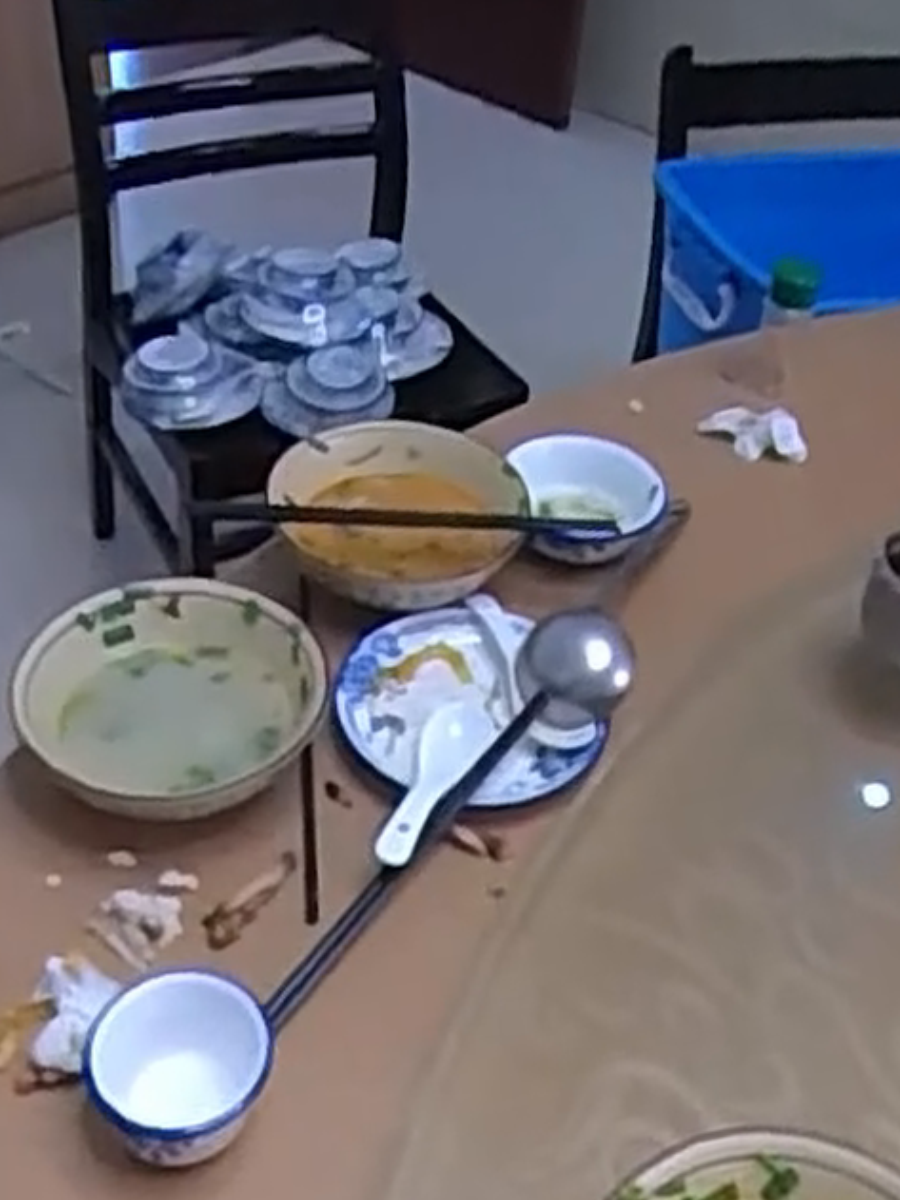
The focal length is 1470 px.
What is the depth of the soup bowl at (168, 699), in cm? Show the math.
Opposite edges: (8, 699), (325, 699)
True size ≈ 17.3 cm
Size in pixels = 325 - 8 = 317 px
Distance = focal length · true size / size in pixels = 1470 · 17.3 / 317 = 80.2 cm
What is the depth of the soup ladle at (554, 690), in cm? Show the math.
Opposite edges: (584, 607), (272, 1037)
True size ≈ 28.5 cm
Size in pixels = √((584 - 272)² + (1037 - 607)²) = 531 px
Distance = focal length · true size / size in pixels = 1470 · 28.5 / 531 = 78.9 cm
